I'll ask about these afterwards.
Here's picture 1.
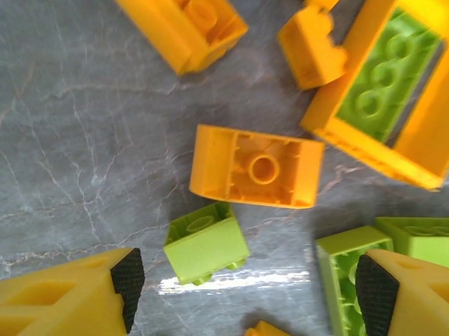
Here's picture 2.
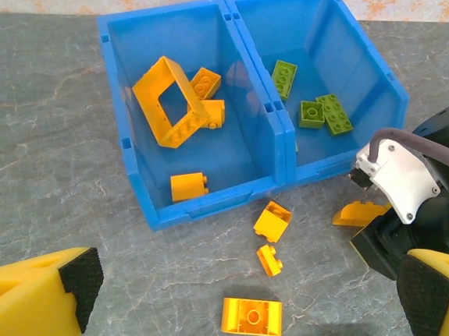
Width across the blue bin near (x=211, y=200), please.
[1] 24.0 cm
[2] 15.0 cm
[2] 15.0 cm

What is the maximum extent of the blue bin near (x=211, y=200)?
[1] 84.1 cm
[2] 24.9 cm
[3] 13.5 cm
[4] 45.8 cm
[2] 24.9 cm

